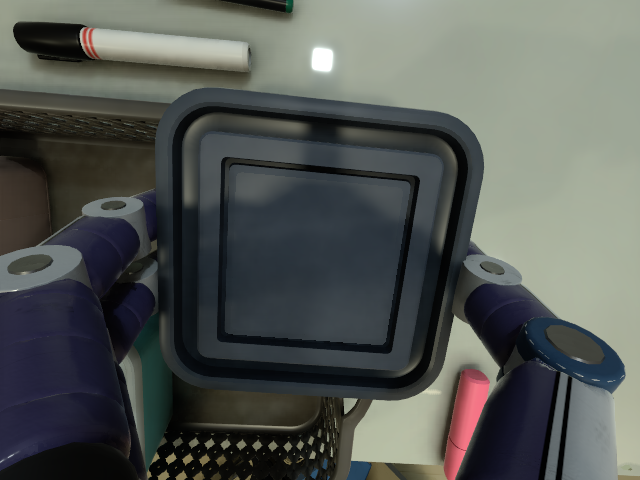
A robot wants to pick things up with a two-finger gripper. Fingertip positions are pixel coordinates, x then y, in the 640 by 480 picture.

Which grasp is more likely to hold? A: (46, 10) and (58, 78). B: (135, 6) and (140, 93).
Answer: B

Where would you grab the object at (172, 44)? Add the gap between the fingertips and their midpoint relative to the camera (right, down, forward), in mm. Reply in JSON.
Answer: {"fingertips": [[141, 17], [145, 84]], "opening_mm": 39, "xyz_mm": [-112, -120, 201]}

